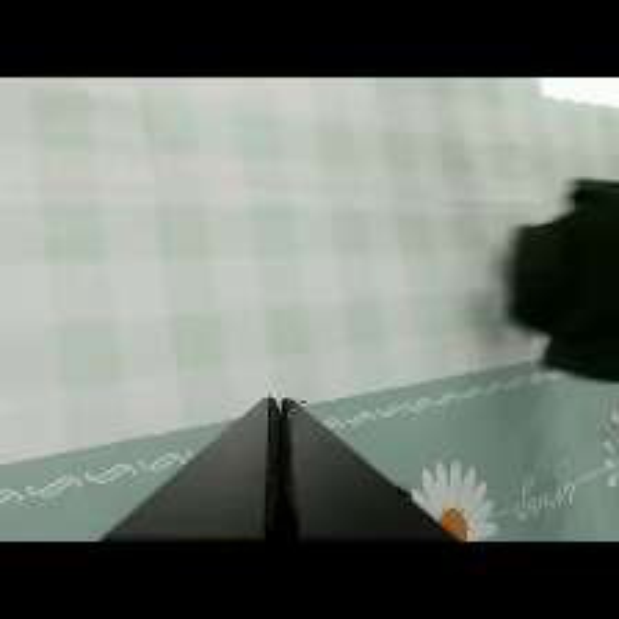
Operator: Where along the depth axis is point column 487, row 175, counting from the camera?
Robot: 67.6 cm, roughly.
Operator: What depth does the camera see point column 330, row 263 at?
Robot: Its depth is about 53.9 cm.
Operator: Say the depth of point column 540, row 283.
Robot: 57.5 cm.
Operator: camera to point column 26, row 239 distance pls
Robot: Its depth is about 40.5 cm.
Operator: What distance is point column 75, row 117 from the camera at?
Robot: It's roughly 43.6 cm from the lens.
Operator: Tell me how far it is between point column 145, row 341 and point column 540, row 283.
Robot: My estimate is 34.4 cm.
